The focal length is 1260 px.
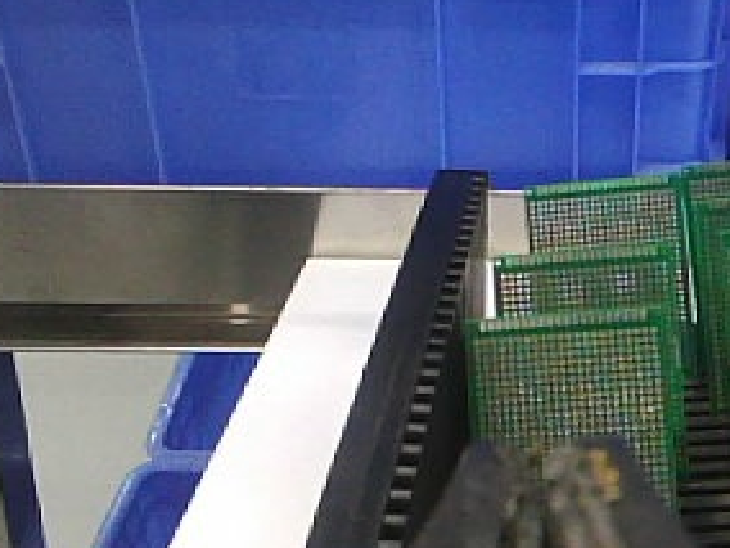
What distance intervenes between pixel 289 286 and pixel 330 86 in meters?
0.111

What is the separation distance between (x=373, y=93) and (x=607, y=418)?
0.272 m

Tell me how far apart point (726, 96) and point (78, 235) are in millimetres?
327

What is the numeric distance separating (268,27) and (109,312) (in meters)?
0.192

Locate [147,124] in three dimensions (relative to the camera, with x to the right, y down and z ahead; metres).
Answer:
(-0.102, -0.072, 0.622)

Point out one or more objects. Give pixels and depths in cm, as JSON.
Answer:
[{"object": "rack", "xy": [404, 423], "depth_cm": 31.7}]

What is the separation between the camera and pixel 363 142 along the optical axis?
61.4 cm

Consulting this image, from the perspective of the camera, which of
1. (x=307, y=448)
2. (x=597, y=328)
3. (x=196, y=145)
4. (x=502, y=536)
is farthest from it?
(x=196, y=145)

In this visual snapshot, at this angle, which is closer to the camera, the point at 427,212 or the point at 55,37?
the point at 427,212

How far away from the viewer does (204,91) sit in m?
0.609

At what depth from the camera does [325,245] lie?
2.085 ft

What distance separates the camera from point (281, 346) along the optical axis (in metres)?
0.550

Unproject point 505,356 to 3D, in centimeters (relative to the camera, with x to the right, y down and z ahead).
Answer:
(4.2, 2.5, 37.4)

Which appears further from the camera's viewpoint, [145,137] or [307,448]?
[145,137]

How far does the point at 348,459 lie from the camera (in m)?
0.304

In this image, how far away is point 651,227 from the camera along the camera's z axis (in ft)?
1.513

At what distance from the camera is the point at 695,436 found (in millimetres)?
419

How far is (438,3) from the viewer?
56.4 centimetres
